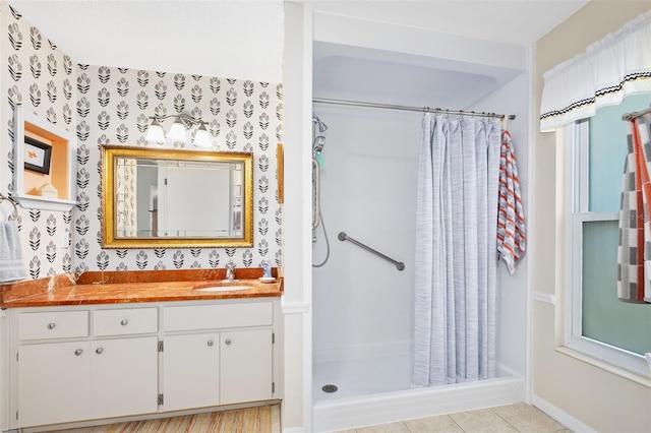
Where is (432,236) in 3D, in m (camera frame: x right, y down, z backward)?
(0.72, 0.13, -2.15)

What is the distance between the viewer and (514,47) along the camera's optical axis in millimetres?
2217

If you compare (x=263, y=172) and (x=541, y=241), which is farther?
(x=263, y=172)

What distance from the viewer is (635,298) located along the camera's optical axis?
1.45 meters

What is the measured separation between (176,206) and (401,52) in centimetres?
203

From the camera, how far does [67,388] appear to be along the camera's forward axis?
193 cm

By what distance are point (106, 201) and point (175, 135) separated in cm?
73

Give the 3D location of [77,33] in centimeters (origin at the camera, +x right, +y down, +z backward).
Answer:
(-162, -120, -210)

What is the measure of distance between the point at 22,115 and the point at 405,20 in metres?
2.41

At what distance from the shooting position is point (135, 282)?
2521 mm

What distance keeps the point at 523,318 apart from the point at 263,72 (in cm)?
269

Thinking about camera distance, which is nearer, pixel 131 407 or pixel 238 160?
pixel 131 407

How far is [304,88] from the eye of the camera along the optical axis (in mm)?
1860

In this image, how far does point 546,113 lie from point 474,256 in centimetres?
101

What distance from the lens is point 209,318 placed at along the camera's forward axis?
2.11 meters

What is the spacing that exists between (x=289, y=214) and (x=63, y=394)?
1736mm

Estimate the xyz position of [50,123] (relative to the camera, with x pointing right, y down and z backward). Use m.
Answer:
(-1.87, -0.63, -2.19)

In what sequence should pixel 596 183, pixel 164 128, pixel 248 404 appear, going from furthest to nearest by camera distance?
pixel 164 128, pixel 248 404, pixel 596 183

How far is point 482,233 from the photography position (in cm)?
223

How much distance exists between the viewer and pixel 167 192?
2602mm

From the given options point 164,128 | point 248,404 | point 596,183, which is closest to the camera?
point 596,183

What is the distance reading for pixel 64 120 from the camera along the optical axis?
7.72 ft

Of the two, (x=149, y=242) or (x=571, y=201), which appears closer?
(x=571, y=201)
